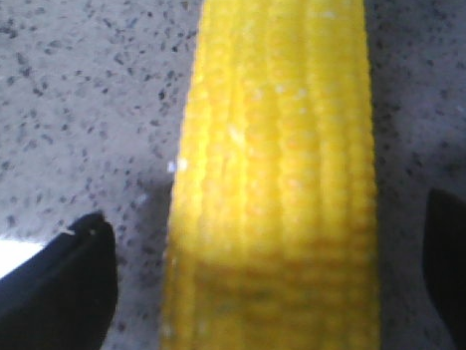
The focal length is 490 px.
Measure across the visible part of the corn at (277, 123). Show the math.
Physical span ≈ 4.5 cm
Opposite edges: (183, 123), (371, 123)
Apparent span = 371 - 183 = 188 px
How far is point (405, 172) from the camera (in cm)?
14.7
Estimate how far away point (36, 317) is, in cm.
8.1
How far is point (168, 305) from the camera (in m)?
0.11
